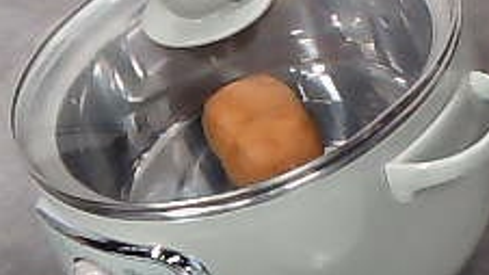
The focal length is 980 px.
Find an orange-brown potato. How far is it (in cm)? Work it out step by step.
Location: (258, 126)
Opposite edges: (215, 149), (302, 105)
Size in the image = sqrt((302 - 215)**2 + (149 - 105)**2) = 97 px
True size ~ 5.4 cm
Distance from the camera = focal length * true size / size in the image = 980 * 5.4 / 97 = 54.6 cm
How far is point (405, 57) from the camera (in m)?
0.533
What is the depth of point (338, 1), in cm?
56.0
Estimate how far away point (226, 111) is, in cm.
53.6
